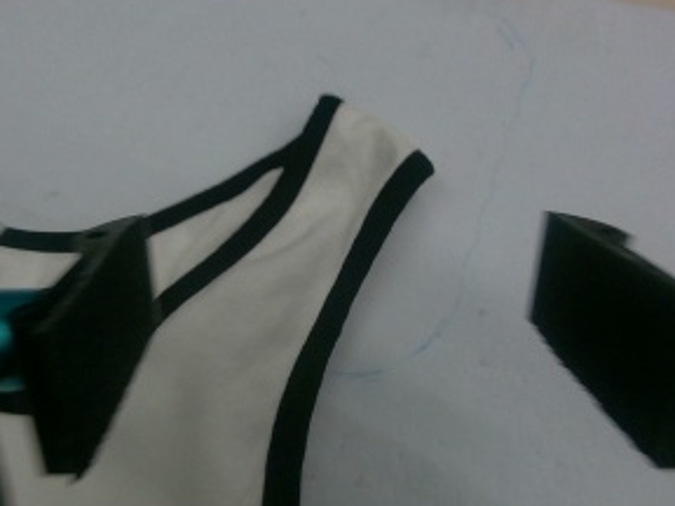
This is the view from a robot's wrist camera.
Operator: What distance is the spot at pixel (261, 55) from the camera at? Give it in mm.
Robot: 221
Operator: Give an estimate of the distance between the spot at pixel (242, 80) and the spot at pixel (584, 209). Give it in mm.
Robot: 140
Operator: What's the range from the camera to the spot at pixel (584, 209)? Give it in mm.
Robot: 178
Operator: Depth estimate for the spot at pixel (266, 249), please. Give it in mm.
Robot: 171
Operator: From this vantage point, how far off is the spot at pixel (212, 488)? Give it in mm.
Robot: 135
Operator: Who's closer to the camera, the spot at pixel (200, 443) or the spot at pixel (242, 80)?
Robot: spot at pixel (200, 443)
Operator: I need to know if the spot at pixel (235, 22) is closer than 470 mm to the camera. Write 1 for yes and 0 for no.
Robot: 1
